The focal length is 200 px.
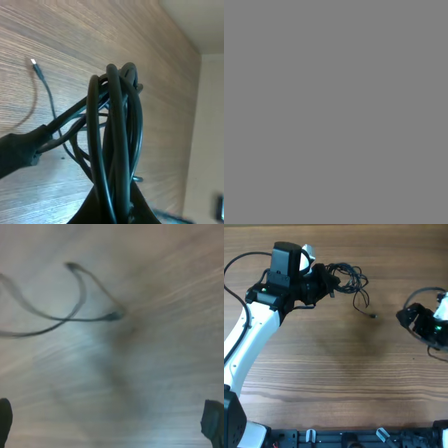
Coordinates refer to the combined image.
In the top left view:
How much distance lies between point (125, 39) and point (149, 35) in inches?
4.02

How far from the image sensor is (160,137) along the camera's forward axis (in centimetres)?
61.4

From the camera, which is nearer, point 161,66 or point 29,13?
point 29,13

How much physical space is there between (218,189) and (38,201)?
0.721 metres

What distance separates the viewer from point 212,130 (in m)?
0.810

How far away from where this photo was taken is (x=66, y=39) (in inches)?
12.69

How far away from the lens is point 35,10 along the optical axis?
27.9 cm

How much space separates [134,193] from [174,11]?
2.041 ft

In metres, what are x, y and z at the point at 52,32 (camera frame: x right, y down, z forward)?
(-0.089, -0.119, 0.303)

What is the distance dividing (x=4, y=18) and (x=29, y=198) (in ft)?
0.809

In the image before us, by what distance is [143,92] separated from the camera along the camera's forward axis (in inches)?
20.26

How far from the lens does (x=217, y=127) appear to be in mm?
798

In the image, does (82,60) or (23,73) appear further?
(82,60)

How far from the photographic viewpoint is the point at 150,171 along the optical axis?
22.75 inches

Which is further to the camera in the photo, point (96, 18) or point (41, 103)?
point (96, 18)

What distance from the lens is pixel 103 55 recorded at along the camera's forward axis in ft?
1.282

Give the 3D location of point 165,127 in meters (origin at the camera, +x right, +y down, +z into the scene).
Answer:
(0.171, 0.048, 0.635)

